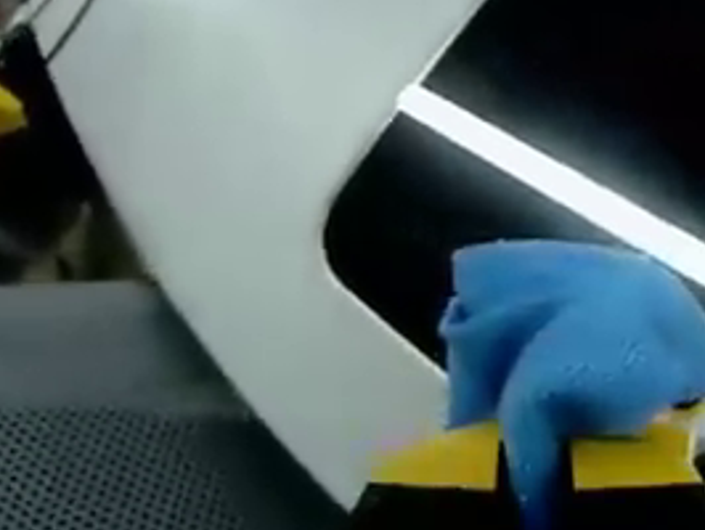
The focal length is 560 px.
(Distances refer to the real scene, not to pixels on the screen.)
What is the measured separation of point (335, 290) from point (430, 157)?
0.05 metres

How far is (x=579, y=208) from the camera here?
13.7 cm

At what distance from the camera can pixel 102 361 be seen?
199mm

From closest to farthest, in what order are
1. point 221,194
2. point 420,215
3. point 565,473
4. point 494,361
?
point 565,473 → point 494,361 → point 420,215 → point 221,194

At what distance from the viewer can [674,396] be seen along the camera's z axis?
0.282 feet

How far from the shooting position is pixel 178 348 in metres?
0.22

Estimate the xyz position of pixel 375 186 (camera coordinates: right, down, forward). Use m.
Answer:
(0.007, -0.024, 0.174)

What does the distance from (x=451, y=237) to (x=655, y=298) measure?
0.218 feet

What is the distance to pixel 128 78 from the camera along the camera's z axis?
291 mm

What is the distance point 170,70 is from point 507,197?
0.20 m

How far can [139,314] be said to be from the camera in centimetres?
21.7

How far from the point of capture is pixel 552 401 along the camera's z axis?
0.291 ft

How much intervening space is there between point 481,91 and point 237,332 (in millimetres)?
116

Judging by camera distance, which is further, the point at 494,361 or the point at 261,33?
the point at 261,33

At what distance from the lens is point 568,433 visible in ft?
0.29

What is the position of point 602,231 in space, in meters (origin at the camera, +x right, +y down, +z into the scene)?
(0.063, -0.008, 0.132)

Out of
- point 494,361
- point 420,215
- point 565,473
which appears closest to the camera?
point 565,473

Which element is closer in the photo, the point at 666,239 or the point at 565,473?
the point at 565,473

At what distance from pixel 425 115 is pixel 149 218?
13.8cm

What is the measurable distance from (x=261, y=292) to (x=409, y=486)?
117 millimetres

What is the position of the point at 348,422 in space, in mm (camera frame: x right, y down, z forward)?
(-3, 47, 164)

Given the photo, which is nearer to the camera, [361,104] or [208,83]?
[361,104]

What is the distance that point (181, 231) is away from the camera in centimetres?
22.6
